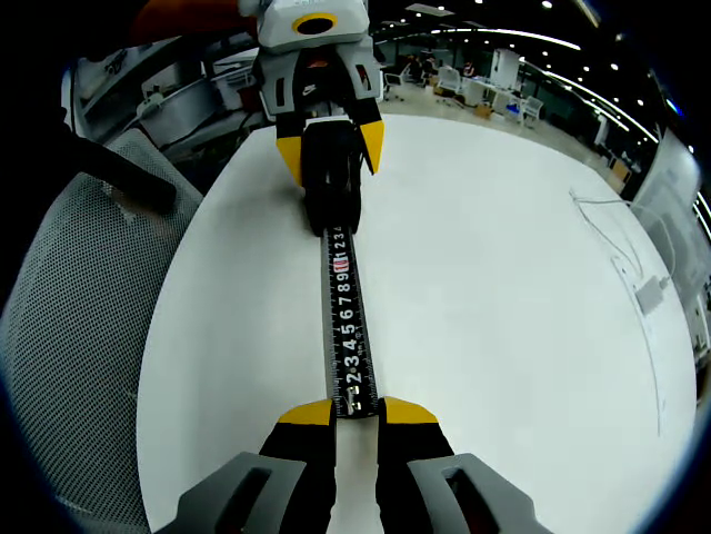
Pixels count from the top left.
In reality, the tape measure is 26 mm wide.
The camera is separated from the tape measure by 129 mm.
